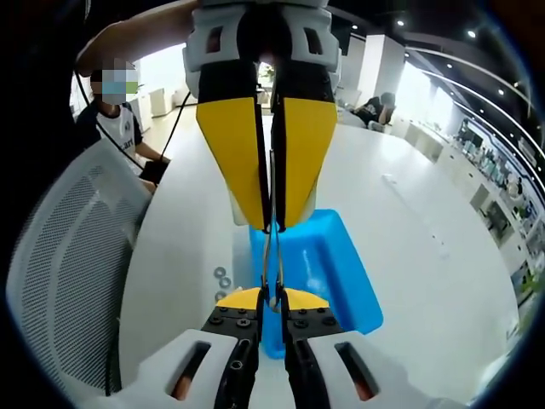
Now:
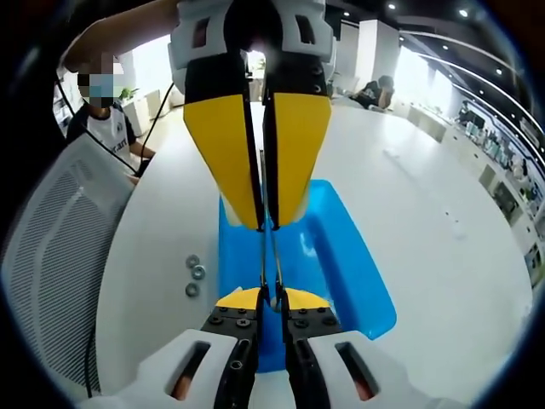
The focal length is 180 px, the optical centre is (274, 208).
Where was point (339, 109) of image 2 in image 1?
[339, 126]
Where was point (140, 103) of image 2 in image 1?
[144, 100]
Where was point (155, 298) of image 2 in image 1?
[182, 304]
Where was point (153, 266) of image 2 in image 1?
[179, 275]
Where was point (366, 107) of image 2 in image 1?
[366, 124]
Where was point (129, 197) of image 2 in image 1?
[148, 205]
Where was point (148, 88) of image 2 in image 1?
[154, 86]
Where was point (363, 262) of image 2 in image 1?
[359, 278]
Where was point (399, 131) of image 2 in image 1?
[397, 153]
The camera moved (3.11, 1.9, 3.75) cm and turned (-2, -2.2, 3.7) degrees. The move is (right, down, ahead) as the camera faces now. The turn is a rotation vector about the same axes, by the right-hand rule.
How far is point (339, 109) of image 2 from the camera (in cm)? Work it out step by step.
In image 1: (339, 126)
Lens distortion: too large to triangulate
Estimated depth: about 65.4 cm
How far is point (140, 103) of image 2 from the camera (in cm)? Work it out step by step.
In image 1: (144, 100)
Lens distortion: too large to triangulate
Estimated depth: about 216.9 cm
